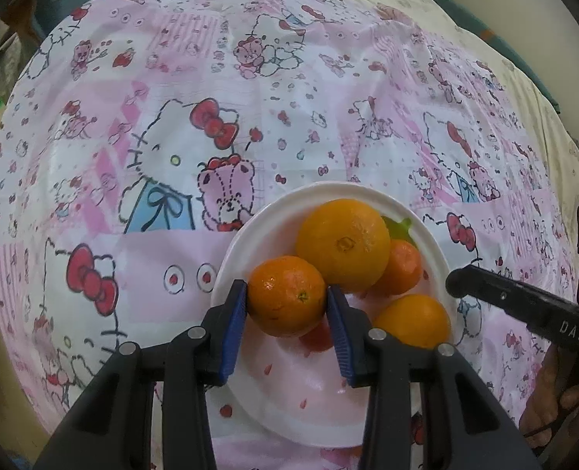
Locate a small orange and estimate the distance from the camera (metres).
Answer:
[285,295], 0.105 metres

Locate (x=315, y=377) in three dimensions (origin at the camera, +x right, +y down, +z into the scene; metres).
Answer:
(0.019, 0.102, 0.149)

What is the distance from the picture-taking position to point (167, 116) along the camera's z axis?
0.173 metres

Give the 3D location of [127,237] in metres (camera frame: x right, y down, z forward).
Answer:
(-0.110, 0.003, 0.134)

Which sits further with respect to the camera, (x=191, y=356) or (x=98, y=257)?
(x=98, y=257)

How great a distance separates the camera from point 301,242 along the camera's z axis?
0.482ft

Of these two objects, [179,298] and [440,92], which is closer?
[179,298]

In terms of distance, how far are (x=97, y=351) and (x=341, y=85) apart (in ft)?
1.079

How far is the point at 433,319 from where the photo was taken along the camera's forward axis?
0.424 ft

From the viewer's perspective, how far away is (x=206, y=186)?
16.5 cm

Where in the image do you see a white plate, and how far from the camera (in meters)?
[241, 247], 0.145 meters

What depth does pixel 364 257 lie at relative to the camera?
0.441 feet

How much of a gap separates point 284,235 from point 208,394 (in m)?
0.122

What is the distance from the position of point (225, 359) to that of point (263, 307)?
0.124 ft

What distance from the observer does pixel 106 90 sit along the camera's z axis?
153 millimetres

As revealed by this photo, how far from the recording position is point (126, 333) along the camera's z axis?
0.115 meters

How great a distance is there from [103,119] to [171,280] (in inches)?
6.44

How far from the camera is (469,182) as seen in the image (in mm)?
238

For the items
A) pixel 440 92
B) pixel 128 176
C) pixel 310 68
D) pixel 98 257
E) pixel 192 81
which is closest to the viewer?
pixel 98 257
